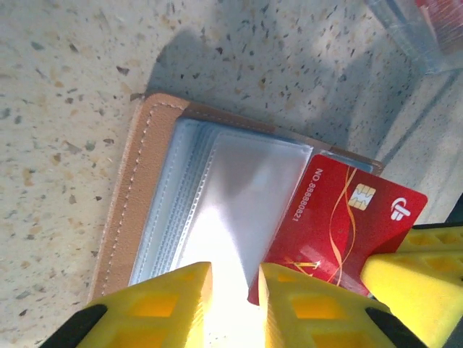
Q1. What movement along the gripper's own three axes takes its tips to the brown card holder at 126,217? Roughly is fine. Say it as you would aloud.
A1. Left by thirty-six millimetres, up by eighteen millimetres, forward by seven millimetres.

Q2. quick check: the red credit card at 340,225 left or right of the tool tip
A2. Right.

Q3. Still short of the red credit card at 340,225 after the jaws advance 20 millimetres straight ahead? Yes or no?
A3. Yes.

